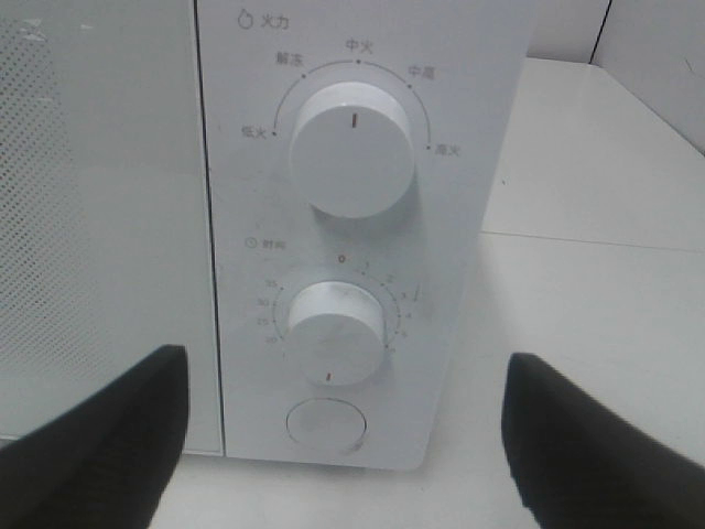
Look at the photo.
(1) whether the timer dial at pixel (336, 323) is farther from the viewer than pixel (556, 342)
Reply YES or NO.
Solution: NO
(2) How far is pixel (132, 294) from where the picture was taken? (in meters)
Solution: approximately 0.209 meters
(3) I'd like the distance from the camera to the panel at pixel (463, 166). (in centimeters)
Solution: approximately 17.7 centimeters
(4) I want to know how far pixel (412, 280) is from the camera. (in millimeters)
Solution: approximately 201 millimeters
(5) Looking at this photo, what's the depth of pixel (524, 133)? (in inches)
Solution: approximately 26.4 inches
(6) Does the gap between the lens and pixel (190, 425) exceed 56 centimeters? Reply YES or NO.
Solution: NO
